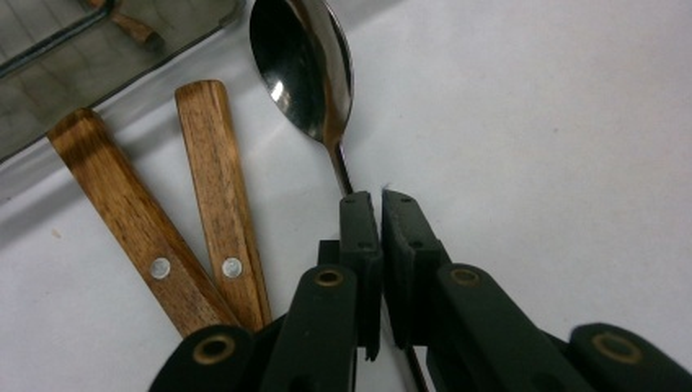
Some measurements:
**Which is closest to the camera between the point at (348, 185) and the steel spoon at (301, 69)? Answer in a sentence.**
That would be the steel spoon at (301, 69).

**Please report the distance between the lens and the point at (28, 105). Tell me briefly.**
10.3 cm from the camera.

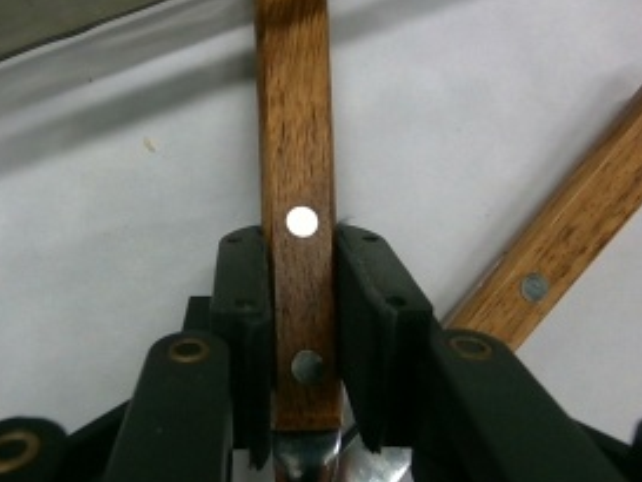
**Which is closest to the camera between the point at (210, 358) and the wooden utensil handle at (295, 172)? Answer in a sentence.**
That would be the point at (210, 358).

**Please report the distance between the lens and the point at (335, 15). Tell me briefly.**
12.2 cm from the camera.

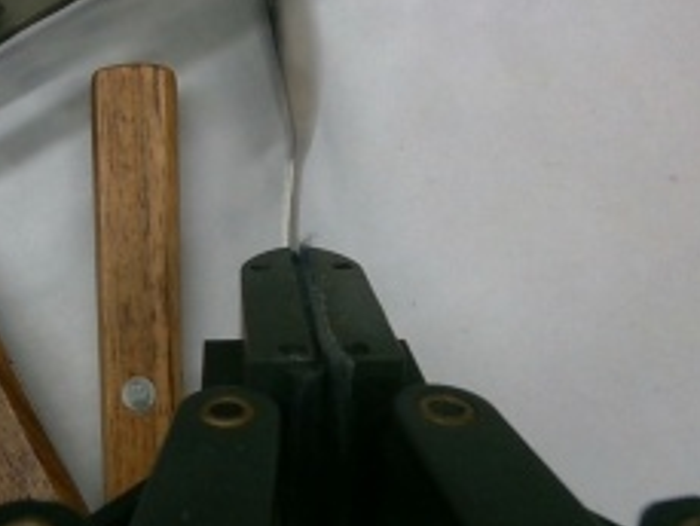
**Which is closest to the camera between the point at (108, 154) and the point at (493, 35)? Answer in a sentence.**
That would be the point at (108, 154).

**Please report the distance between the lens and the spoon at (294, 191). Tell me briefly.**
13.4 cm from the camera.

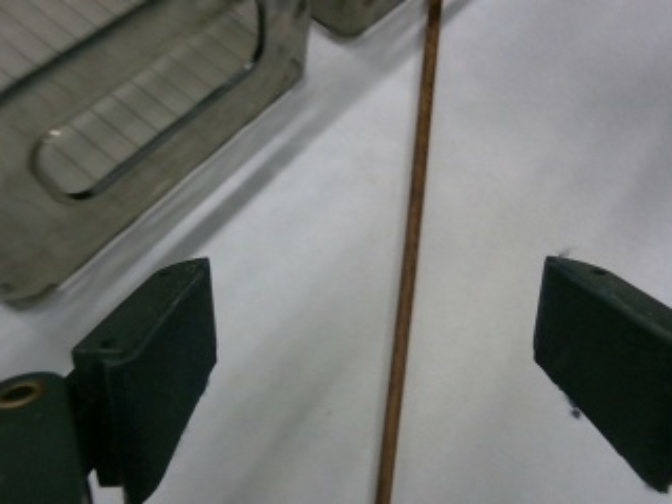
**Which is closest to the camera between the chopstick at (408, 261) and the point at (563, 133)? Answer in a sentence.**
That would be the chopstick at (408, 261).

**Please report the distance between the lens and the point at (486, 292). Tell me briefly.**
17.5 cm from the camera.

